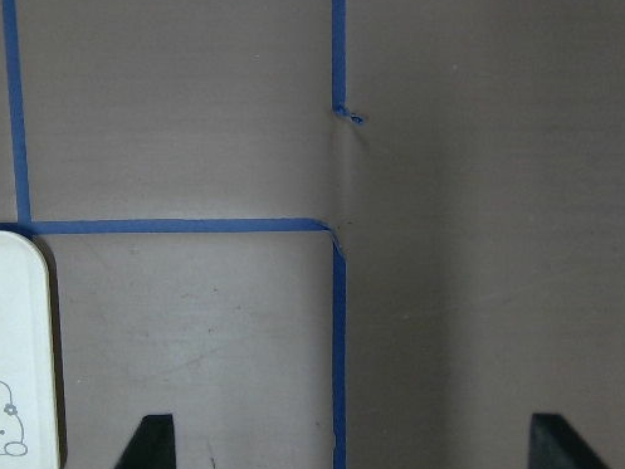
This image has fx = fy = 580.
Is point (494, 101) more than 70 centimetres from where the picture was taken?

nope

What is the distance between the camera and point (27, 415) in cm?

46.9

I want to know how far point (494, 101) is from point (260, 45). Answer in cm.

17.8

